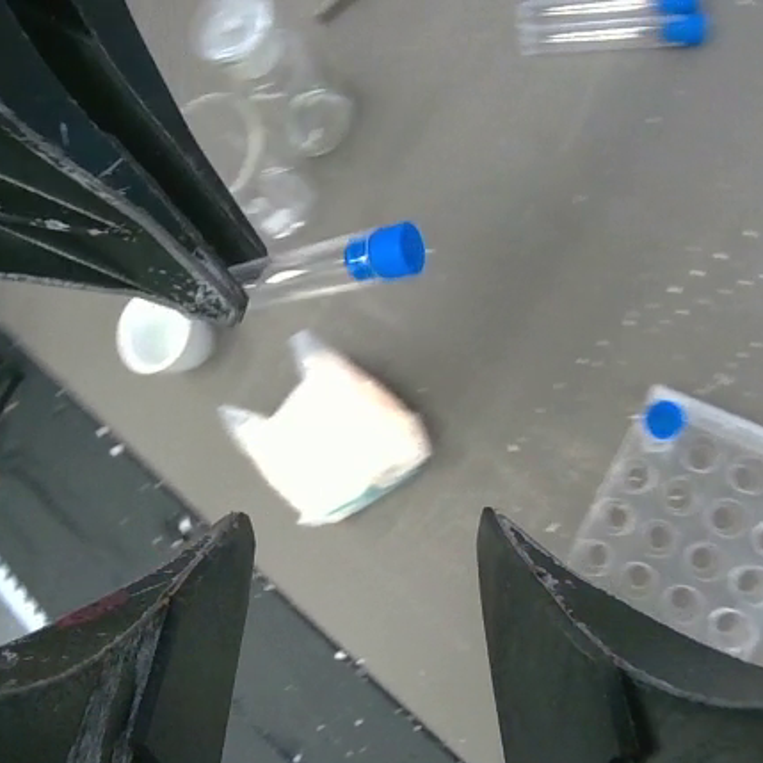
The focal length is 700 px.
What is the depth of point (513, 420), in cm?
33.7
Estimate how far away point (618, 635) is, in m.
0.084
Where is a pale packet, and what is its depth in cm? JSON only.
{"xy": [329, 441], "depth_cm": 33.6}
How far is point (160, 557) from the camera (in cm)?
40.0
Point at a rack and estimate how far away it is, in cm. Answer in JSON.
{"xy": [712, 525], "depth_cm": 29.9}
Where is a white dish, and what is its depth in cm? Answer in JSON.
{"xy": [160, 335], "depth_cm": 38.5}
